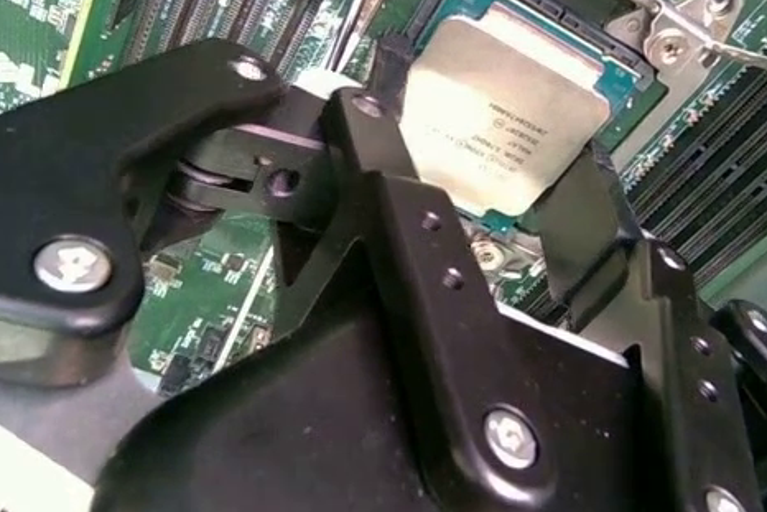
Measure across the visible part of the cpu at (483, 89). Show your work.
Actual size ~ 4.3 cm
Endpoints: (424, 45), (574, 158)
Size in the image = sqrt((574 - 424)**2 + (158 - 45)**2) = 188 px
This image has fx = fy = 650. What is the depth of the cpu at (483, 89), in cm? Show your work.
Depth = focal length * actual size / size in the image = 650 * 4.3 / 188 = 14.9 cm
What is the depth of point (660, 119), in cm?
15.2
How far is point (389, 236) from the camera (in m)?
0.081
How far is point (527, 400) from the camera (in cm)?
6.7
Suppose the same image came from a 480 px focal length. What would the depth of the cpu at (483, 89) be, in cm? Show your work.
Depth = focal length * actual size / size in the image = 480 * 4.3 / 188 = 11.0 cm
